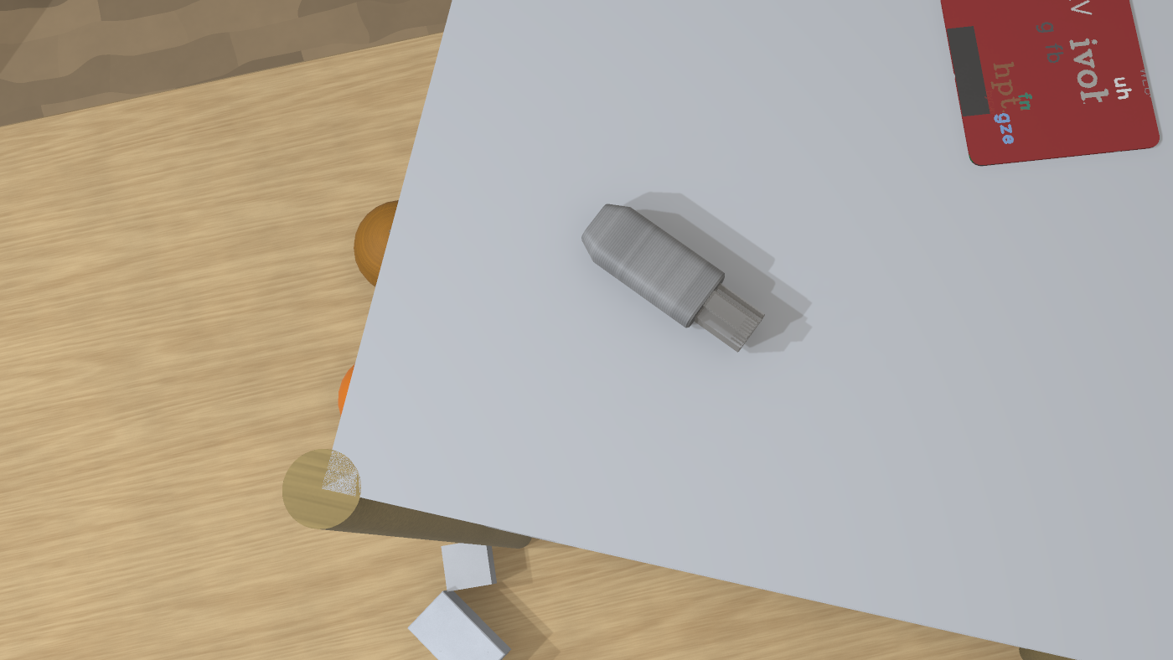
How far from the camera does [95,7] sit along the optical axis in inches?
65.49

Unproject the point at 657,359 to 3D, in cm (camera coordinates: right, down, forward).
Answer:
(2.0, 0.8, 30.1)

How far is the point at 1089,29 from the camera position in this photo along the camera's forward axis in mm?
316

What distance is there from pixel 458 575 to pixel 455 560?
0.45 inches

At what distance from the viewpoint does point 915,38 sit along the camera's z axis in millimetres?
318

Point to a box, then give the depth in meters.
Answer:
(457, 631), 0.788 meters

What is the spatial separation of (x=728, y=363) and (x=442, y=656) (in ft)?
1.818

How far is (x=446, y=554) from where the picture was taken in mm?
812

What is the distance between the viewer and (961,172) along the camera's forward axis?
0.310 m

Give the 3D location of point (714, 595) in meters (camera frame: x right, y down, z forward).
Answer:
(0.098, 0.204, 0.832)

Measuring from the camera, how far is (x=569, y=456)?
0.297m

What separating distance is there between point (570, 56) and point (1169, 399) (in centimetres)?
19.3

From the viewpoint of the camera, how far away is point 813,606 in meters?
0.827

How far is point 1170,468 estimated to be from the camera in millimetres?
291

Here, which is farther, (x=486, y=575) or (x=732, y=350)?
(x=486, y=575)

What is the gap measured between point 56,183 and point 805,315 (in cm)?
81.0

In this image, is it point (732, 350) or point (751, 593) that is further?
point (751, 593)

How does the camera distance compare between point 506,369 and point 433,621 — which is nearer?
point 506,369
